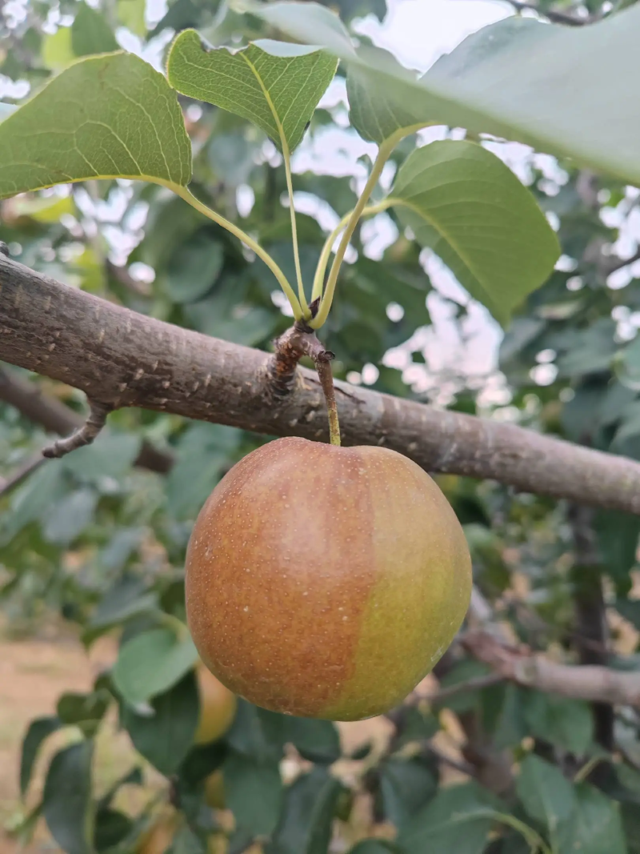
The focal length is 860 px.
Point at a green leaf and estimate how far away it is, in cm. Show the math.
Pixel: (477, 221)
Edges: (416, 151), (535, 288)
Apparent span = sqrt((535 - 416)^2 + (288 - 151)^2) = 181 px
Actual span: about 6.1 cm
Distance from the camera = focal length * actual span / apparent span = 860 * 6.1 / 181 = 29.0 cm
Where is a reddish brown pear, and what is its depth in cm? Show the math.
Pixel: (324, 579)
Edges: (191, 630), (460, 527)
Apparent span = sqrt((460 - 191)^2 + (630 - 527)^2) = 288 px
Actual span: about 7.4 cm
Distance from the camera = focal length * actual span / apparent span = 860 * 7.4 / 288 = 22.1 cm
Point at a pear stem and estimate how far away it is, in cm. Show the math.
Pixel: (329, 393)
Edges: (322, 352), (336, 444)
Apparent span = sqrt((336 - 322)^2 + (444 - 352)^2) = 93 px
Actual span: about 2.6 cm
Distance from the camera = focal length * actual span / apparent span = 860 * 2.6 / 93 = 24.0 cm
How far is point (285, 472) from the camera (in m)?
0.227
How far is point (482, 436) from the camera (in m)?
0.329
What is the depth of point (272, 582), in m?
0.216
